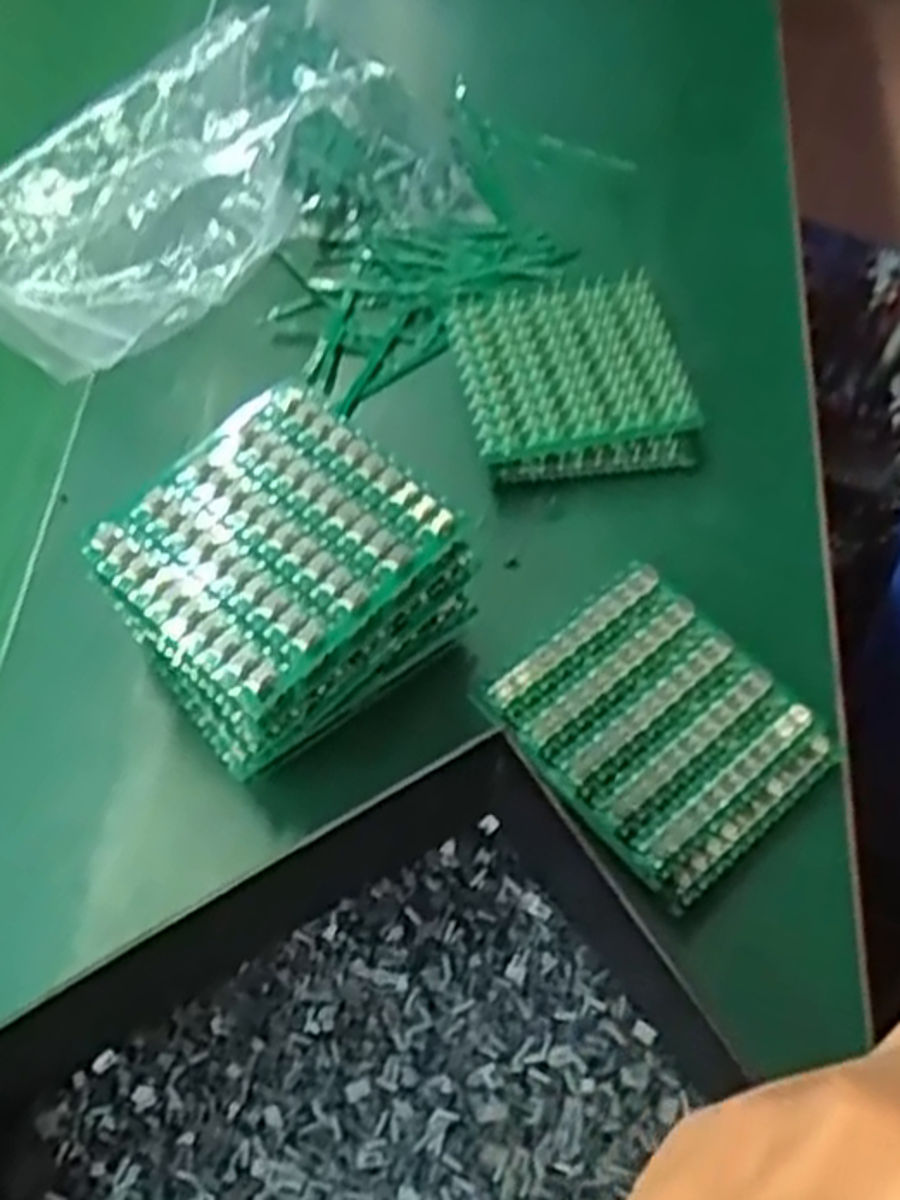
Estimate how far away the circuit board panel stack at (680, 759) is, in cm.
40.3
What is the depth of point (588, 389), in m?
0.466
